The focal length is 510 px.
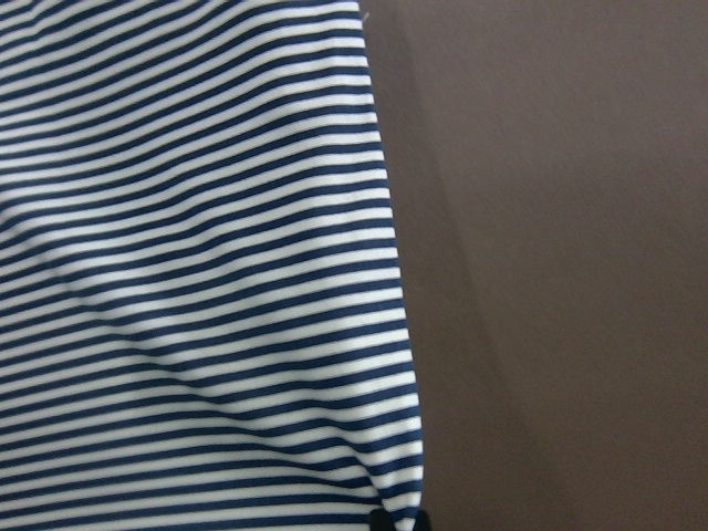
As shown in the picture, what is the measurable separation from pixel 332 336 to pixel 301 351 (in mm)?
11

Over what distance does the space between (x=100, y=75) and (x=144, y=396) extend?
119mm

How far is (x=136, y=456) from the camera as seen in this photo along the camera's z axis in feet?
0.553

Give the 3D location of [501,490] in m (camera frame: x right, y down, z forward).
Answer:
(0.048, 0.075, 0.168)

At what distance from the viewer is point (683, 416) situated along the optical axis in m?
0.162

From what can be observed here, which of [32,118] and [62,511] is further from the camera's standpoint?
[32,118]

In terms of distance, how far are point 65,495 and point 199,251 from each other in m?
0.092

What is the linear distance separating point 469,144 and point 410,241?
0.038 metres

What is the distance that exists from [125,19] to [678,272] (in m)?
0.210

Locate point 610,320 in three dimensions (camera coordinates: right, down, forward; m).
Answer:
(0.082, 0.018, 0.165)

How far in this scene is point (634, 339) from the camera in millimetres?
164

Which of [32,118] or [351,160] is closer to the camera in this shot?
[351,160]

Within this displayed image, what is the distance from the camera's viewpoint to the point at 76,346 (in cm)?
17.9

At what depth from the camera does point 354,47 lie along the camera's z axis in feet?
0.559

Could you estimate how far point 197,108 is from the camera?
0.182 m

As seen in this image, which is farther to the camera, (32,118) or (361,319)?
(32,118)

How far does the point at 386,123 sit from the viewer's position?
176 millimetres

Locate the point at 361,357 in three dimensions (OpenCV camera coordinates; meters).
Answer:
(0.002, 0.028, 0.153)

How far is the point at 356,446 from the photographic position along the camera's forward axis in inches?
5.91

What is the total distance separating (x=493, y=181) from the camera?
17.1 centimetres

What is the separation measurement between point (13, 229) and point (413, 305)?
0.146 meters
